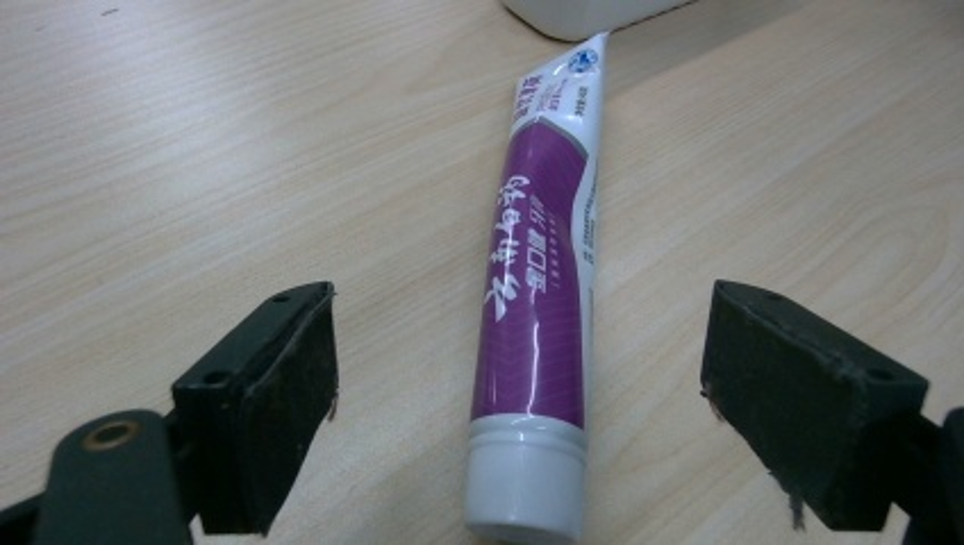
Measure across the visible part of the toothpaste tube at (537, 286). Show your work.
Real size ≈ 3.2 cm
Opposite edges: (486, 283), (591, 290)
Apparent size = sqrt((591 - 486)^2 + (290 - 283)^2) = 105 px
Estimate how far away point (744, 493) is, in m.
0.131
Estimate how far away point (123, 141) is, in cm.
20.1
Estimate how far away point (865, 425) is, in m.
0.062
